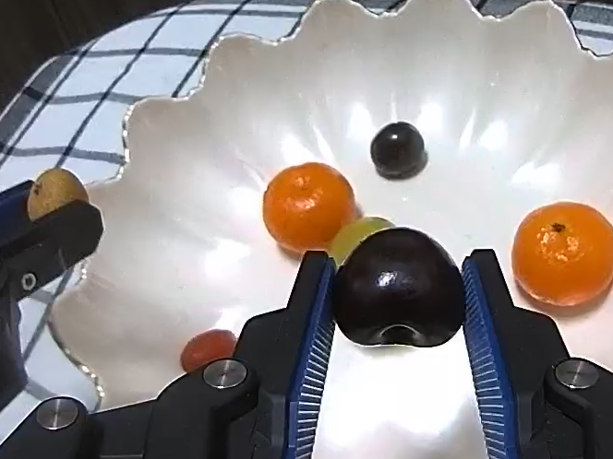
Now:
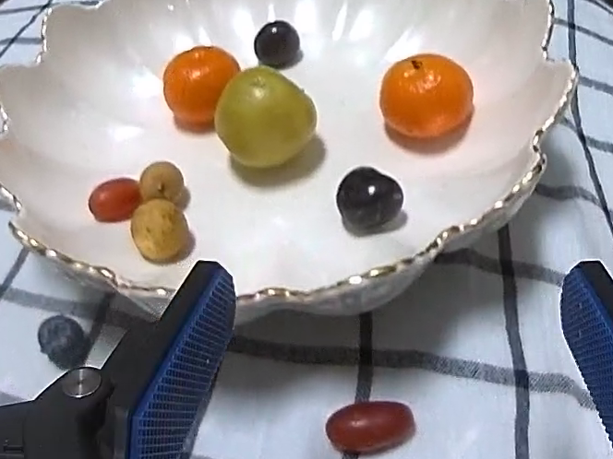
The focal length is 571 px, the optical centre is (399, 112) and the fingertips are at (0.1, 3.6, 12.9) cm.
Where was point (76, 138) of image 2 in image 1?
[167, 267]
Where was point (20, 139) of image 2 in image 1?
[102, 276]
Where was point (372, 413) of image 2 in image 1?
out of view
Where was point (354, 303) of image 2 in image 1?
out of view
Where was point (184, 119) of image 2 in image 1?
[288, 249]
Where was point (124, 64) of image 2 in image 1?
[223, 164]
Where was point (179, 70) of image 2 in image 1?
[280, 199]
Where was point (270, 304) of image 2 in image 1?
out of view
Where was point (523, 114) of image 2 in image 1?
out of view
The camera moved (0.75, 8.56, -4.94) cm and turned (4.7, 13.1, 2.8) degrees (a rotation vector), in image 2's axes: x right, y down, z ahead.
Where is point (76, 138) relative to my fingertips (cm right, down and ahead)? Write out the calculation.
In image 1: (167, 267)
Lens distortion: large, but it mostly cancels out here
Without the rotation = (167, 267) rotated by (-4.7, -13.1, -2.8) degrees = (-3, 360)
Parallax in y = 360 - 138 = 222 px
Pixels from centre = 360 - 112 = 248 px
Depth = (focal length * move down - pixels from centre * move ahead) / parallax = (571 * 8.56 - 248 * (-4.94)) / 222 = (4887.76 - (-1225.12)) / 222 = 6112.88 / 222 = 27.5 cm
Right of the camera ~ -17.5 cm
Down from the camera ~ 1.4 cm
From the fingertips = (right, down, depth) - fingertips = (-17.5, 1.4, 27.5) - (0.1, 3.6, 12.9) = (-17.6, -2.2, 14.6) cm
Between the fingers? no
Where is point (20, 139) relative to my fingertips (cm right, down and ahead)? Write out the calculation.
In image 1: (102, 276)
Lens distortion: too large to triangulate
Depth ~ 22.6 cm
Right of the camera ~ -17.8 cm
Down from the camera ~ 1.3 cm
From the fingertips = (right, down, depth) - fingertips = (-17.8, 1.3, 22.6) - (0.1, 3.6, 12.9) = (-17.9, -2.3, 9.7) cm
Between the fingers? no
